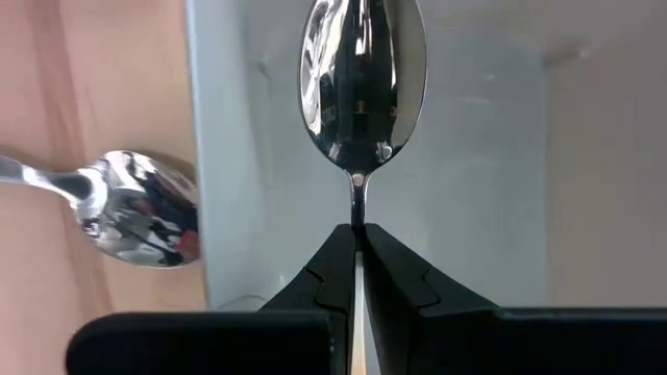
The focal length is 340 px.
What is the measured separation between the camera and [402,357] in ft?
0.219

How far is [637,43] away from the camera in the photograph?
6.13 inches

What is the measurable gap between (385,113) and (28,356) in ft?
0.568

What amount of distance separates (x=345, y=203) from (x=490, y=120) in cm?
7.4

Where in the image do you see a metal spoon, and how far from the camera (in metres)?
[363,84], 0.094 metres

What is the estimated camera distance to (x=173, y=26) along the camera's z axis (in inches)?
5.32

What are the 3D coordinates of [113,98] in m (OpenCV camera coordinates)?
(-0.088, -0.035, 0.135)

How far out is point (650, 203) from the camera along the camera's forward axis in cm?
16.3

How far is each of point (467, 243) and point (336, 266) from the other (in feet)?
0.325

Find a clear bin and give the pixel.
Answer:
[458,208]

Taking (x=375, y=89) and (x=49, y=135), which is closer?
(x=375, y=89)

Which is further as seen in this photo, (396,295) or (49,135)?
(49,135)

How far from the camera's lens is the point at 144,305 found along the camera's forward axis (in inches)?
5.62

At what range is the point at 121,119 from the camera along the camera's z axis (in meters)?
0.136

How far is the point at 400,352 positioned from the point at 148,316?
5.0 cm

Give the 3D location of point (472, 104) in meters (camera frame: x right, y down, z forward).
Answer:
(0.061, -0.036, 0.148)

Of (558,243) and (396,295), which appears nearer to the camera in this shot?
(396,295)

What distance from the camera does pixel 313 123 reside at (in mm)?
99

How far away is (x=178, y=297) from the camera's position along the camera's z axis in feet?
0.473
